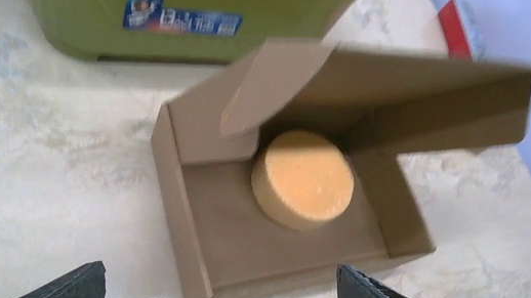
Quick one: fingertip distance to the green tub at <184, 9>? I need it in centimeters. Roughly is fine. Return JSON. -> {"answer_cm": 31}
